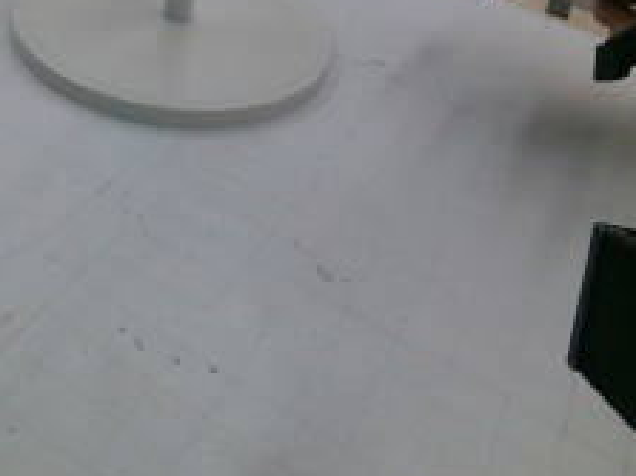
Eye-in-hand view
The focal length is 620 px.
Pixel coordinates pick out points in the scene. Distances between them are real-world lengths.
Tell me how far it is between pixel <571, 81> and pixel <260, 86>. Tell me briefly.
Straight-line distance, pixel <571, 81> to pixel <260, 86>: 9.8 inches.
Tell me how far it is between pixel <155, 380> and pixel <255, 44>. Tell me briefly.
Straight-line distance, pixel <155, 380> to pixel <255, 44>: 9.6 inches.
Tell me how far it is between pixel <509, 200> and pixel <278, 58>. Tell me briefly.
Straight-line distance, pixel <509, 200> to pixel <278, 58>: 6.3 inches.
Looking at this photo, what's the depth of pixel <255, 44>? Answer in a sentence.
The camera sees pixel <255, 44> at a depth of 15.4 inches.
